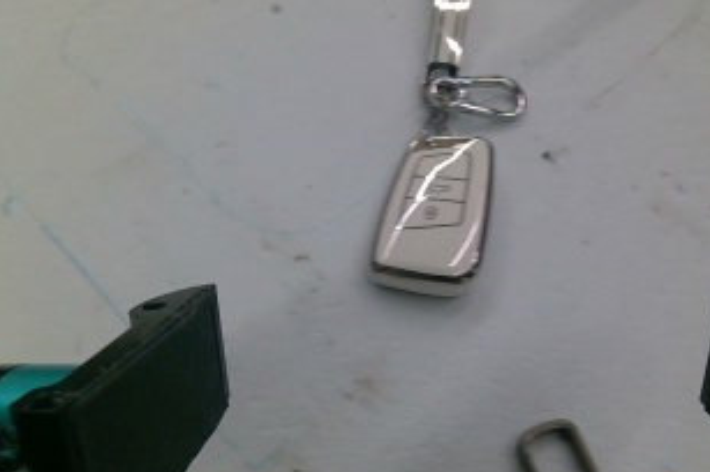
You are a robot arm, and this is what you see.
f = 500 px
1. Before the grasp: does the fob at 429,241 fit within a 80 millimetres grip aperture? Return a boolean.
true
2. Depth reading at the fob at 429,241? Roughly is fine. Spell it out.
one hundred seventy-eight millimetres
